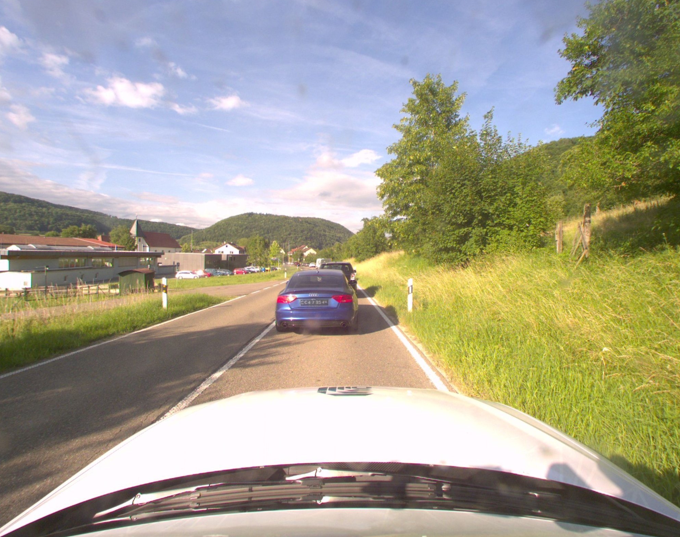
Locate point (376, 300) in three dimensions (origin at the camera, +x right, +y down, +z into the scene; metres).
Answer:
(1.50, 1.30, 13.58)

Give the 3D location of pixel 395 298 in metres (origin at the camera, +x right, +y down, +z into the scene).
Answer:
(2.02, 1.05, 12.06)

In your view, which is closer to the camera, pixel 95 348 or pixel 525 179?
pixel 95 348

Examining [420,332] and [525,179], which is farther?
[525,179]

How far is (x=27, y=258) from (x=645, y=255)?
6118 cm

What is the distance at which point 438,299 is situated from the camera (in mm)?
10478

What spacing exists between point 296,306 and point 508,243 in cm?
1218

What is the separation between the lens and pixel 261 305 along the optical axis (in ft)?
39.4

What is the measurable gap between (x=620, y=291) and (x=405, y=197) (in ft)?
65.4

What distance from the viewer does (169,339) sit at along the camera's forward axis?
6.70 meters

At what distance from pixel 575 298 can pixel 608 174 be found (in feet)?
7.90

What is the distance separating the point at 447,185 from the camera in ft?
54.4

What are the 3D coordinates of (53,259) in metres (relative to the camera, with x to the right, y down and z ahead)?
(-41.56, -1.27, 48.14)

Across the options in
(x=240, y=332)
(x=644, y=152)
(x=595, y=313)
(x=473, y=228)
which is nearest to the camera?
(x=595, y=313)

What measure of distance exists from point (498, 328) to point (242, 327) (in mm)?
5678

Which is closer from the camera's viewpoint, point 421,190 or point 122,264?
point 421,190

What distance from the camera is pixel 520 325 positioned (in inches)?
241

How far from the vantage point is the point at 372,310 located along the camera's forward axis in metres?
10.7

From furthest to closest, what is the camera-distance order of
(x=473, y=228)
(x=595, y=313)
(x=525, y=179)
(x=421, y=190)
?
(x=421, y=190)
(x=473, y=228)
(x=525, y=179)
(x=595, y=313)

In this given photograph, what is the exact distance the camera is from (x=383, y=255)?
49.5 meters

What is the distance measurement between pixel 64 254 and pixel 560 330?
2442 inches

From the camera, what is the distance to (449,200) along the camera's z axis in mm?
16926

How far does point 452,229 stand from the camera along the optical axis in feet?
56.6
